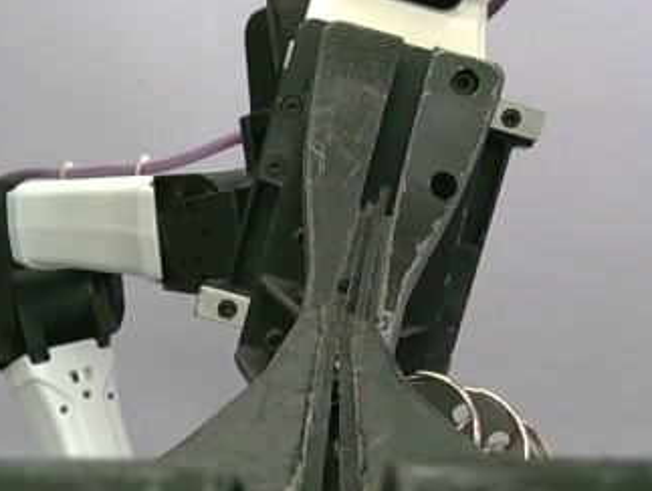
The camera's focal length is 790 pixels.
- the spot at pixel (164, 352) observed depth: 790 mm
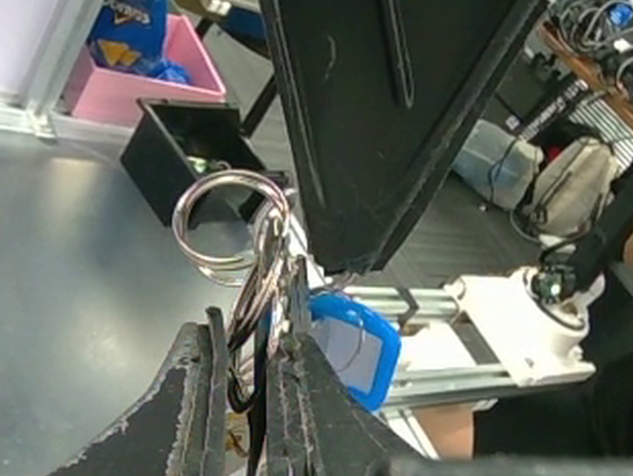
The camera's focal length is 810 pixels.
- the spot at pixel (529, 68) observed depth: 4020 mm
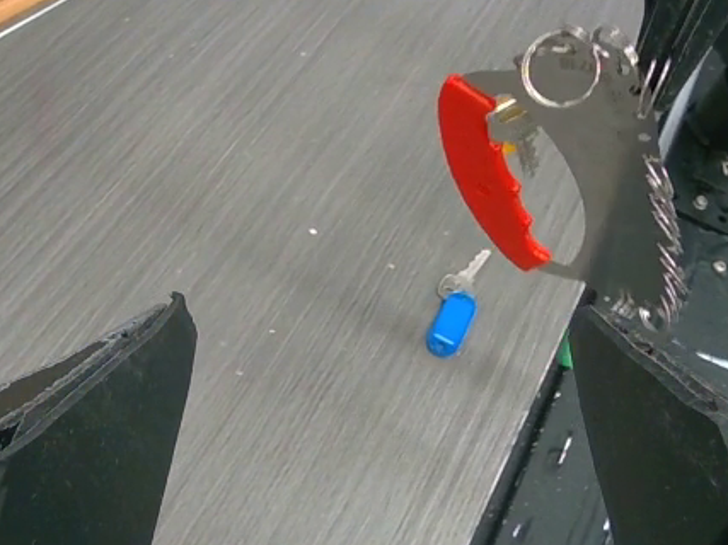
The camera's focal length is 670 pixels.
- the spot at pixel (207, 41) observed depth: 560 mm
